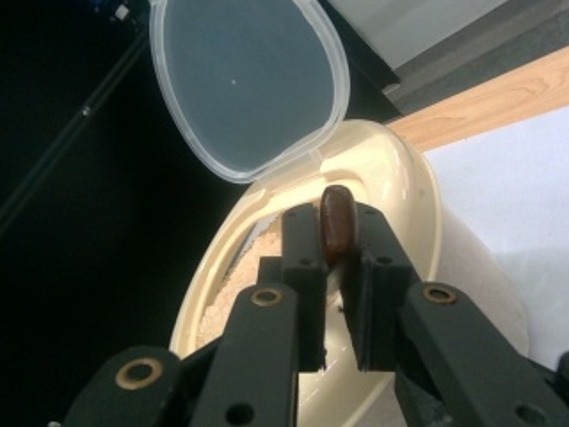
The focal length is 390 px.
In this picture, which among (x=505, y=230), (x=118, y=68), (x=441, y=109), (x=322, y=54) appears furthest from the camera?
(x=118, y=68)

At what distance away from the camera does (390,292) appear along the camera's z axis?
3.07 inches

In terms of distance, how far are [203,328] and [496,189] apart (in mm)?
251

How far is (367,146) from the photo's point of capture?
0.193 metres

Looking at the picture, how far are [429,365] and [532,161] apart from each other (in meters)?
0.299

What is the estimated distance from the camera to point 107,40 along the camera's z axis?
3.973 ft

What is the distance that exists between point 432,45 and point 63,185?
1.729 metres

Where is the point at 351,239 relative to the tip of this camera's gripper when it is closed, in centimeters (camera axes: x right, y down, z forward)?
(0.3, 0.0, -2.4)

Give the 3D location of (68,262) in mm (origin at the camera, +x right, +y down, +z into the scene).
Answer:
(-589, 134, 1067)

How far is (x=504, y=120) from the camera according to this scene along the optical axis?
1.207 feet

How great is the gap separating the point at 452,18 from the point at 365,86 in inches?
30.50

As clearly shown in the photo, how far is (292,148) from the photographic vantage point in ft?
0.784

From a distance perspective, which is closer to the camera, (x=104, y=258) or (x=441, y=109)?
(x=441, y=109)

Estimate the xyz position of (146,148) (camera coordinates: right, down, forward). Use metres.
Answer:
(-0.431, -0.204, 1.223)

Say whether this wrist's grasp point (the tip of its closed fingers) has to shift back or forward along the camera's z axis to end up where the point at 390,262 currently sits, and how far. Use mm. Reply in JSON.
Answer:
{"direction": "back", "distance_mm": 32}

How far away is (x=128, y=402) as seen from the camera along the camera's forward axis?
52 millimetres

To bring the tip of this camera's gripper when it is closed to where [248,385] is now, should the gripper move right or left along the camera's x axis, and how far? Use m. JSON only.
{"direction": "left", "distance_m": 0.017}

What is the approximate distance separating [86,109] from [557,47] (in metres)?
1.540

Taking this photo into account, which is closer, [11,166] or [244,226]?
[244,226]

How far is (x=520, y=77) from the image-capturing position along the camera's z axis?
38.6cm

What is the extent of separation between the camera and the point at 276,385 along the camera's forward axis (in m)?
0.052

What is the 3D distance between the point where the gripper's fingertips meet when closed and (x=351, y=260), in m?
0.025

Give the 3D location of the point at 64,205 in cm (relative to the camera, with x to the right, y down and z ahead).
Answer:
(-60.7, -2.2, 108.1)

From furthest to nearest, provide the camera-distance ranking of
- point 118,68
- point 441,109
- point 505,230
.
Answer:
point 118,68 > point 441,109 > point 505,230

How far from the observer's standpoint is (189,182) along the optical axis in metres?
1.284

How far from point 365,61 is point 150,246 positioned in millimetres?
1353

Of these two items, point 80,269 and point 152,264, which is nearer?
point 80,269
